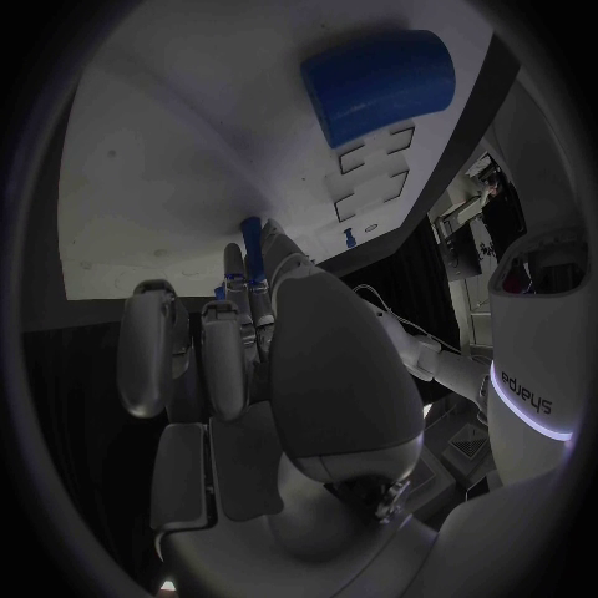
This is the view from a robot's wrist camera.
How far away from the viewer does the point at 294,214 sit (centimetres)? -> That's 15.1 cm.
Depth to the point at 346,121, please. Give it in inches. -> The camera is 1.9 in from the point at 346,121.
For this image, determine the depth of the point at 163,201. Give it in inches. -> That's 2.8 in.
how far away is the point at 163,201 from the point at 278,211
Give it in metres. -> My estimate is 0.089 m.
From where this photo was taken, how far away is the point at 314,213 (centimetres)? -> Approximately 16.0 cm.
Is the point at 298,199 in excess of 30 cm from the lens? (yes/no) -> no
